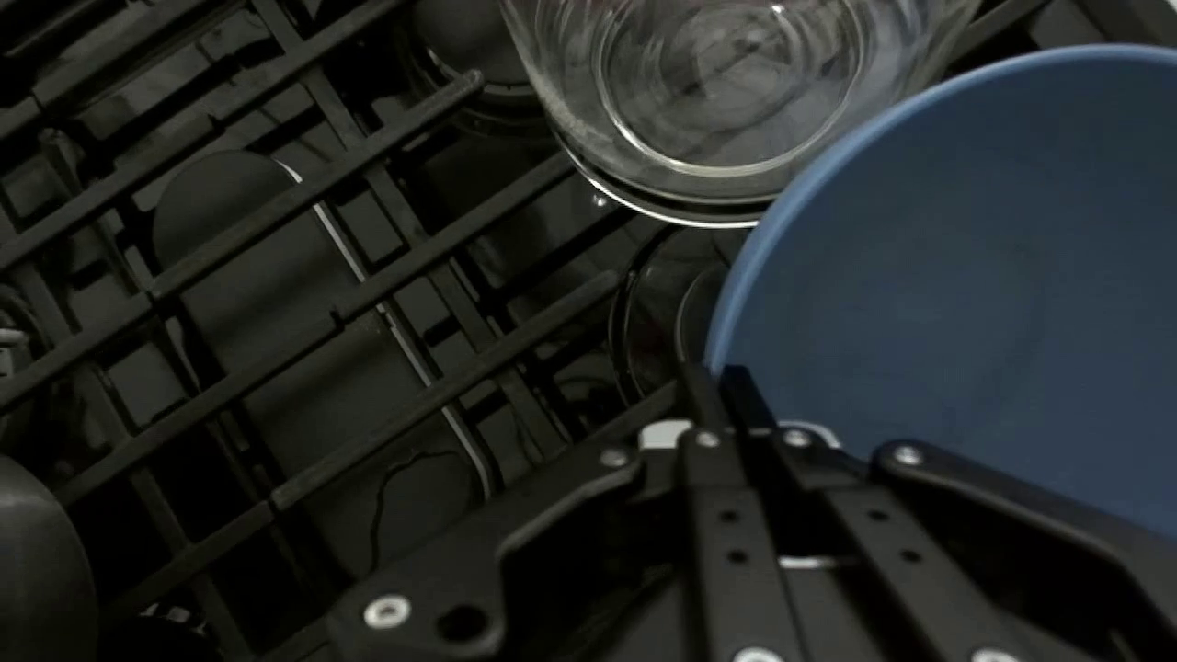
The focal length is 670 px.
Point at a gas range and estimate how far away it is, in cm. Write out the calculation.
Location: (316, 246)
Opposite edges: (16, 330), (612, 330)
Size in pixels = 612 - 16 = 596 px
Actual size ~ 30.1 cm
Distance = focal length * actual size / size in pixels = 670 * 30.1 / 596 = 33.8 cm
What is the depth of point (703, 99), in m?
0.247
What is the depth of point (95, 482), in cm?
26.9
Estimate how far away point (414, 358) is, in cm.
30.5
